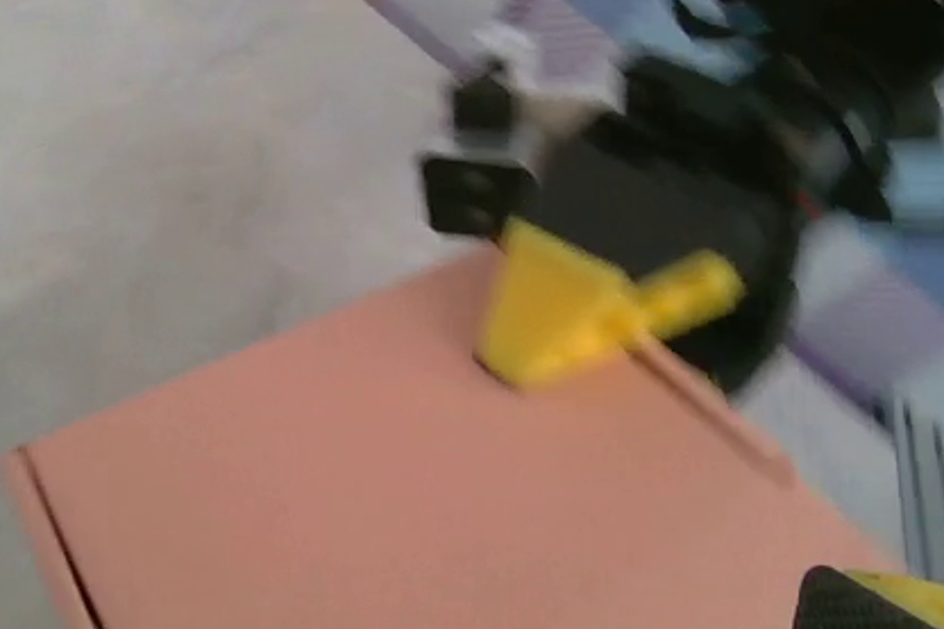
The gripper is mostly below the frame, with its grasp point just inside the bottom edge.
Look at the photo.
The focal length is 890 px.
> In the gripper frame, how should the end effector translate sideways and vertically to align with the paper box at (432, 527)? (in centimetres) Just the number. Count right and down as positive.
(1.7, 6.0)
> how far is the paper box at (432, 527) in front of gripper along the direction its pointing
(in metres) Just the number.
0.082
